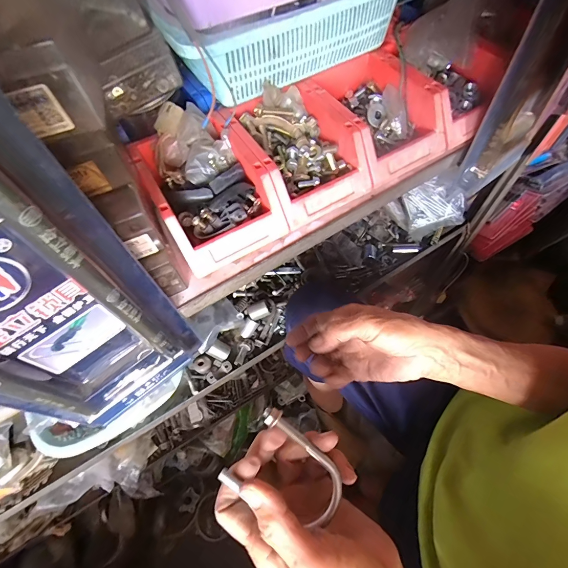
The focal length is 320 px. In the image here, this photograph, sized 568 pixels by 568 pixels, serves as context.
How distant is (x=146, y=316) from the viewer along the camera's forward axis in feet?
0.88

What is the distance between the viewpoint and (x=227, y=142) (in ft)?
1.08

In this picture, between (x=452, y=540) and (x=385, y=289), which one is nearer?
(x=452, y=540)

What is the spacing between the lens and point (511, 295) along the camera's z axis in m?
1.06

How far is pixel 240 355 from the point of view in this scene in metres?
0.55

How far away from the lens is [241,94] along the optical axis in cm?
34.1

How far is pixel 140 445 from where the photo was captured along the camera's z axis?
0.69 m

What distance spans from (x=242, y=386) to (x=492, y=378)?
0.59 m

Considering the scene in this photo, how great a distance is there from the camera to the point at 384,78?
393 millimetres

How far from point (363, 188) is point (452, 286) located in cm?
79.7

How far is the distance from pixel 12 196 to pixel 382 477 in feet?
4.01

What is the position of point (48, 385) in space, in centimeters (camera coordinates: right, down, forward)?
(-18.3, 7.9, 24.6)

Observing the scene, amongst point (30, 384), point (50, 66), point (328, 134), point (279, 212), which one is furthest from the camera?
point (328, 134)

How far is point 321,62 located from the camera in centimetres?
36.1

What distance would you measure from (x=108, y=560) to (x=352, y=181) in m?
1.15

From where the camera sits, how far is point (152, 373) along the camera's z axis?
0.33 m

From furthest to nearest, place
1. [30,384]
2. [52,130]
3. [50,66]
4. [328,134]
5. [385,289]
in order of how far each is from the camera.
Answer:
[385,289], [328,134], [30,384], [52,130], [50,66]

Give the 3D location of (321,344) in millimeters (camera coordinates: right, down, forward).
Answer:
(36, 57, 300)

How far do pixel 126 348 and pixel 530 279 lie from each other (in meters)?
1.28

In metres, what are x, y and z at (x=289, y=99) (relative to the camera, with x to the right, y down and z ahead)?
(0.007, -0.211, 0.362)

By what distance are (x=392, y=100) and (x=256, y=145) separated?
188 mm

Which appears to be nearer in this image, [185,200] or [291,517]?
[291,517]

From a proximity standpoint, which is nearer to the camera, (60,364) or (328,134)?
(60,364)
